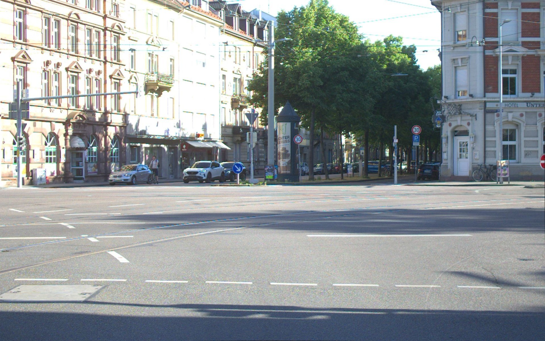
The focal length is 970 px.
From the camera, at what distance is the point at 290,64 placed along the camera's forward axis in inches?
2661

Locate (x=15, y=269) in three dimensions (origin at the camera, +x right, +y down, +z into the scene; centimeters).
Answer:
(-310, 124, 1184)

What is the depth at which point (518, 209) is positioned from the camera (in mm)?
24139

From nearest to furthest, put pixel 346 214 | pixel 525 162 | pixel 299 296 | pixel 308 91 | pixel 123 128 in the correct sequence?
pixel 299 296 → pixel 346 214 → pixel 525 162 → pixel 308 91 → pixel 123 128

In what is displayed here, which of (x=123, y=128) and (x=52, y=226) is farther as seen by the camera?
(x=123, y=128)

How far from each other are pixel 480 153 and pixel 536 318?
164 ft

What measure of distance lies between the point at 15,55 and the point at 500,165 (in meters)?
30.2

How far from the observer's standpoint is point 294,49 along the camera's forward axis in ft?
225

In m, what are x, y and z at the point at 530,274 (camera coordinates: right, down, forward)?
(3.24, 1.34, 12.16)

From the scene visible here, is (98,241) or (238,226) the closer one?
(98,241)

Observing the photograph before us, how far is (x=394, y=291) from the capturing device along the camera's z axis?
1060cm

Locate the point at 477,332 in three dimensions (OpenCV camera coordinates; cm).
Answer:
(175, 140, 825)

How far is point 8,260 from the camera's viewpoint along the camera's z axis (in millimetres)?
12836

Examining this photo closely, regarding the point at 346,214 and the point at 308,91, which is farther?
the point at 308,91

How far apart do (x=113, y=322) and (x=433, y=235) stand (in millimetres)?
9879

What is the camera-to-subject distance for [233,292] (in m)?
10.2

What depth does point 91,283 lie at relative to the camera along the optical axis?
1061cm

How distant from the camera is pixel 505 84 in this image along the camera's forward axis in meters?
57.5

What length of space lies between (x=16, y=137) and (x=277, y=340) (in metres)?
54.8

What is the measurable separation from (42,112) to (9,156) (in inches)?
195

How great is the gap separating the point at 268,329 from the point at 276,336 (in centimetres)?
42

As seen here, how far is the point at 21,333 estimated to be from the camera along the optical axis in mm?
7756

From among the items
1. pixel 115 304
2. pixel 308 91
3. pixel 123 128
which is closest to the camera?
pixel 115 304
